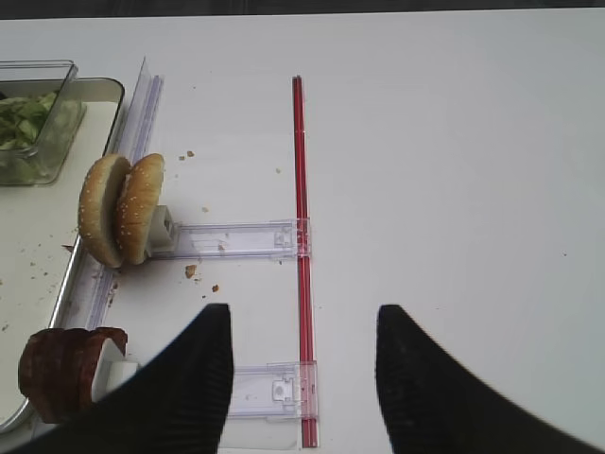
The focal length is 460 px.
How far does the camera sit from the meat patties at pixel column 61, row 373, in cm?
About 27.6 cm.
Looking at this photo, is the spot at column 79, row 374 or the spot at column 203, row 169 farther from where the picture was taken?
The spot at column 203, row 169.
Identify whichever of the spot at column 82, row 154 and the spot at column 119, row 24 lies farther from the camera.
The spot at column 119, row 24.
